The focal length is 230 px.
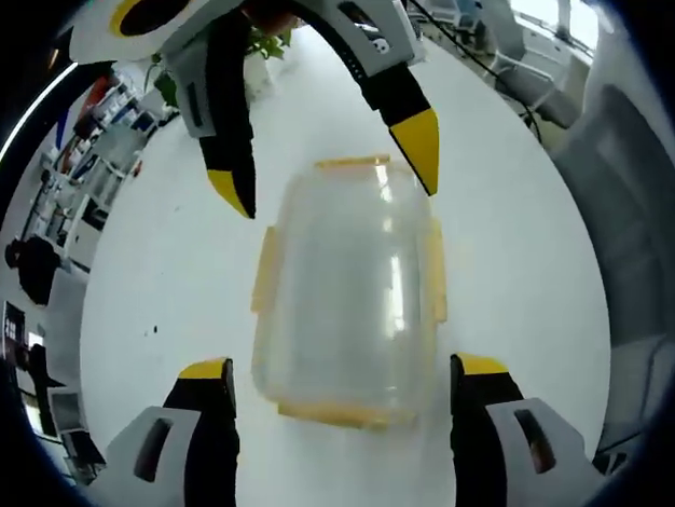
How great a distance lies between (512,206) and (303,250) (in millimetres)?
231

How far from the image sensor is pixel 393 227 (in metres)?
0.214

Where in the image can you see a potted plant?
(261, 42)

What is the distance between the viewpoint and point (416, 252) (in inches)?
7.80

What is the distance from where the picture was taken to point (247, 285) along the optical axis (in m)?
0.229

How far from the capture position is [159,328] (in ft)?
0.787

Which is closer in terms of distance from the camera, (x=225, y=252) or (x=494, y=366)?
(x=494, y=366)

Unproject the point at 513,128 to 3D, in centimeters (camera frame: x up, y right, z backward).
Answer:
(18.9, 26.6, -23.0)

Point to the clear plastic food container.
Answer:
(348,296)

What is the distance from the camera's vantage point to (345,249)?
0.710 ft

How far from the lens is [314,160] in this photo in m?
0.281

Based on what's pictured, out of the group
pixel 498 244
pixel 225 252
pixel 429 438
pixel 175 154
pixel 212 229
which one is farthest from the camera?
pixel 175 154

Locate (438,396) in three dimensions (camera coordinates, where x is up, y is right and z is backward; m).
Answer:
(-0.116, 0.081, -0.146)

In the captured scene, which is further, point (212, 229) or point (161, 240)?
point (161, 240)

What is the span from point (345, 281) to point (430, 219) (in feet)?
0.331

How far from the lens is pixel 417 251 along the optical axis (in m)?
0.198

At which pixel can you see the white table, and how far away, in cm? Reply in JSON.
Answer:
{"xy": [531, 231], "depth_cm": 17.5}

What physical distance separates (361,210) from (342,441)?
221 mm

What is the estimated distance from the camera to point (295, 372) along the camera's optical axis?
0.592 ft

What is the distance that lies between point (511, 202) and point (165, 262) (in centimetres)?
47.4
